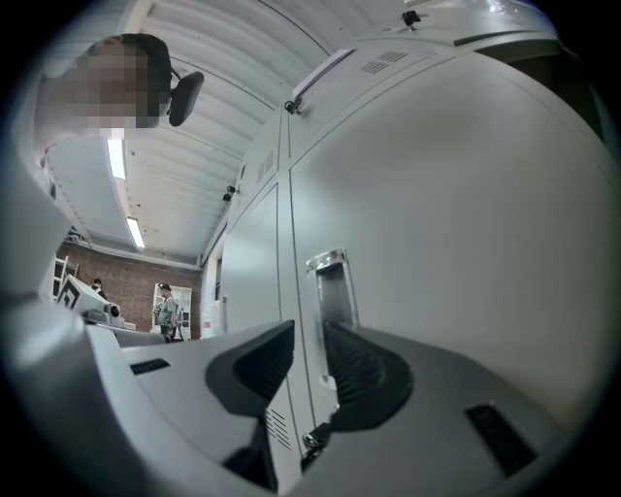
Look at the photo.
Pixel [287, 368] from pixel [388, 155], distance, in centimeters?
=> Approx. 17.5 centimeters
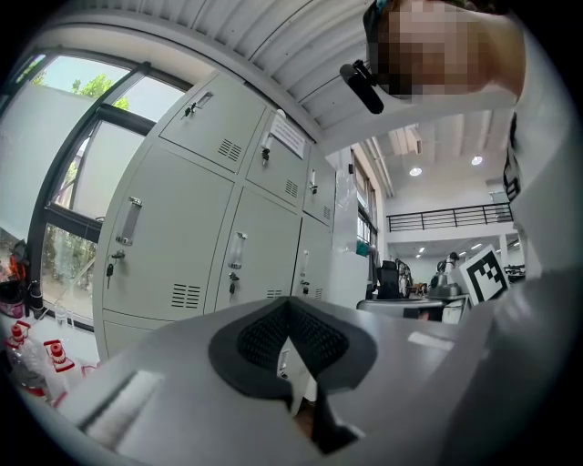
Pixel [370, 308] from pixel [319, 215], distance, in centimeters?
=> Approx. 60.3 centimeters
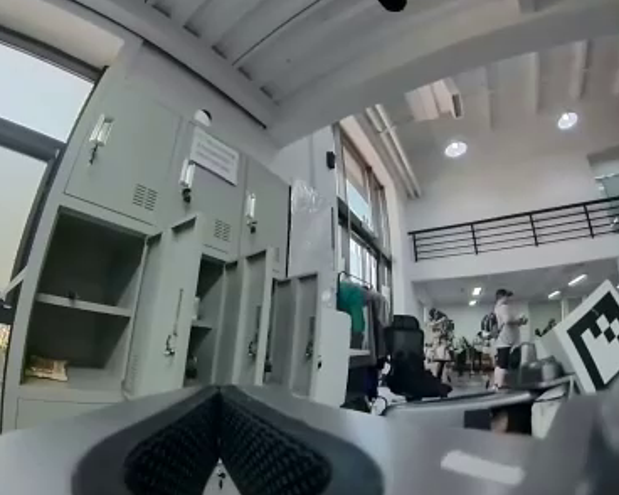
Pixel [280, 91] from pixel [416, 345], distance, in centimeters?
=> Approx. 287.9 centimeters
